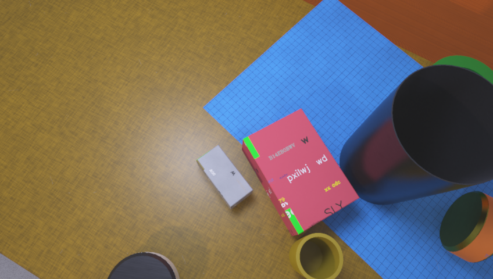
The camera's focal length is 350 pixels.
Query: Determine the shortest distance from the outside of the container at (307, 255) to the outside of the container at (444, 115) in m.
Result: 0.08
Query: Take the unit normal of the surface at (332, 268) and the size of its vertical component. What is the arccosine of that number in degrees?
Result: 88
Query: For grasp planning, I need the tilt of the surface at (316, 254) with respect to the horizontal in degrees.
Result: 0
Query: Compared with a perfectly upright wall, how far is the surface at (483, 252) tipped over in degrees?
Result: 38
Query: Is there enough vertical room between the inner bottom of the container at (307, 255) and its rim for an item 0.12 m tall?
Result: no
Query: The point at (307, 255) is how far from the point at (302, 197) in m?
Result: 0.08
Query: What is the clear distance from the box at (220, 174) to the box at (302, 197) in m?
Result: 0.02
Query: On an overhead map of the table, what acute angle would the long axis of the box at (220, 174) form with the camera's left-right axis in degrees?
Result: 52
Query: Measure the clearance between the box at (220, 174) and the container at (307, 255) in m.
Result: 0.08
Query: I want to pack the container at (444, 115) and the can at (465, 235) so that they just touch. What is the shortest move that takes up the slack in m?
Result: 0.05
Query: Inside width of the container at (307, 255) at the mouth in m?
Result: 0.05
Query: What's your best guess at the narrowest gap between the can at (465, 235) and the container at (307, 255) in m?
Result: 0.14
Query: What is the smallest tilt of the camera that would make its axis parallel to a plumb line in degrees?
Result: 18
